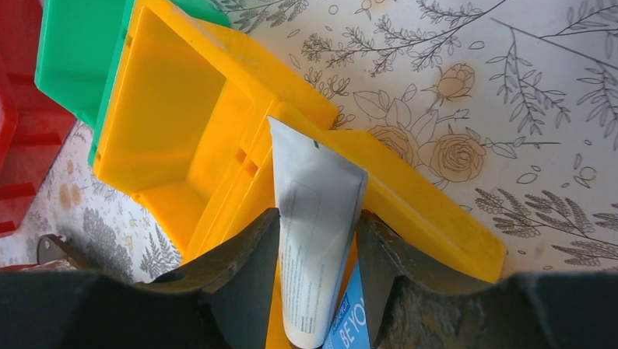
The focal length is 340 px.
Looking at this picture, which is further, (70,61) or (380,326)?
(70,61)

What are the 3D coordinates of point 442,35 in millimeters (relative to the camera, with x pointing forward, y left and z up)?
(175, -71, 74)

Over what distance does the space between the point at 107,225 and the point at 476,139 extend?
16.95 inches

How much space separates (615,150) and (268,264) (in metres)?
0.15

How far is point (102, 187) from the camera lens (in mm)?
420

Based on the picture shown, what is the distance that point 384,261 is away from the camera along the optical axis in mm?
86

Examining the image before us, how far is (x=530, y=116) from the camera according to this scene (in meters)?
0.16

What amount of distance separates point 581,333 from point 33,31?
0.58 meters

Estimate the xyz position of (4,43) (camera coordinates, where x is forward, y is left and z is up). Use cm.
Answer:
(39.3, 34.9, 15.0)

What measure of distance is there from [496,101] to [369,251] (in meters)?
0.11

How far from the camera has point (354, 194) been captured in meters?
0.13

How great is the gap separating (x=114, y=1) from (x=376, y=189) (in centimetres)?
30.6

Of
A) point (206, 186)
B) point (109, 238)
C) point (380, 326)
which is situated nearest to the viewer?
point (380, 326)

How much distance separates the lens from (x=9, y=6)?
0.42 metres

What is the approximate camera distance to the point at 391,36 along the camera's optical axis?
0.19m

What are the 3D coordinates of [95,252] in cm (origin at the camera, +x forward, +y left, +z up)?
(45.3, 28.4, -10.4)

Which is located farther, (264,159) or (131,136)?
(131,136)

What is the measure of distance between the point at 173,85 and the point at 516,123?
0.698 ft

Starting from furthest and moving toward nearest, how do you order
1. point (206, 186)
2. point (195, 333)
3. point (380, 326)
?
1. point (206, 186)
2. point (380, 326)
3. point (195, 333)

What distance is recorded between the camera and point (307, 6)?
221 mm

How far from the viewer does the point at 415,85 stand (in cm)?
18.6

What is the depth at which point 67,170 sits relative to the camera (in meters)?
0.47

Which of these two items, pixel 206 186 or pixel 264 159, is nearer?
pixel 264 159
